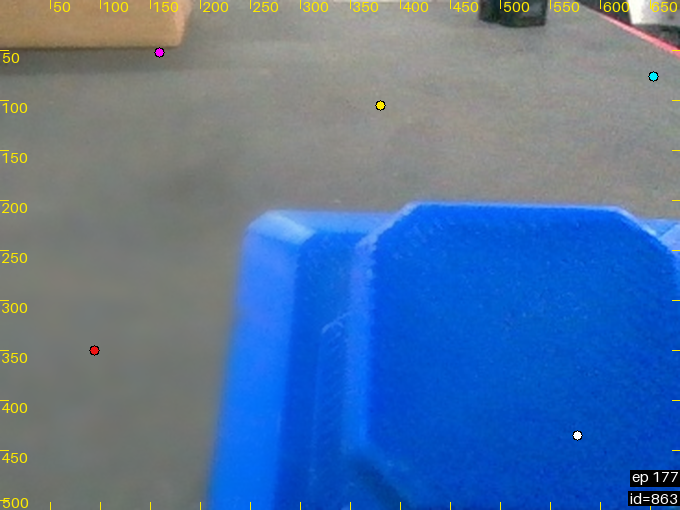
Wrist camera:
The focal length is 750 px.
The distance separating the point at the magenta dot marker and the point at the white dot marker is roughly 110.8 centimeters.
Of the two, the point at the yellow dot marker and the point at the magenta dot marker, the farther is the point at the magenta dot marker.
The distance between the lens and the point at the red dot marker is 47.3 centimeters.
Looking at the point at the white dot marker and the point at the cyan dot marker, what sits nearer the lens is the point at the white dot marker.
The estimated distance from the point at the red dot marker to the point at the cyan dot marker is 88.2 centimeters.
